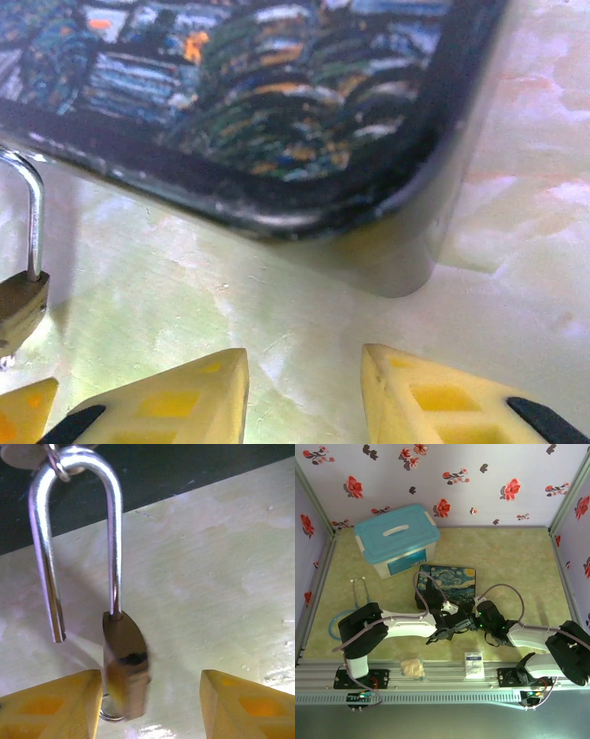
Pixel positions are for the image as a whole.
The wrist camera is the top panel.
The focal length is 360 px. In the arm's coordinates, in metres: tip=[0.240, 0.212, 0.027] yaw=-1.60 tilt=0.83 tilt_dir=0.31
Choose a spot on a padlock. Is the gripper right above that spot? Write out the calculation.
Padlock: at (21, 310)
Where the gripper would land: (323, 361)
Gap right in the image ≈ -0.108 m
Gap up in the image ≈ 0.018 m
Image right, in the arm's axes = (cos(yaw), sin(yaw)) = (cos(-1.60), sin(-1.60)) = (-0.029, -1.000)
Image up, in the arm's axes = (-sin(yaw), cos(yaw)) = (1.000, -0.029)
Move = gap right × image right + gap up × image up = -0.108 × (-0.029, -1.000) + 0.018 × (1.000, -0.029) = (0.021, 0.107) m
Target = tip + move = (0.240, 0.212) + (0.021, 0.107) = (0.261, 0.319) m
Distance to move = √(0.021² + 0.107²) = 0.109 m
Lined up (within 0.02 m)? 0.109 ≥ 0.02, so no
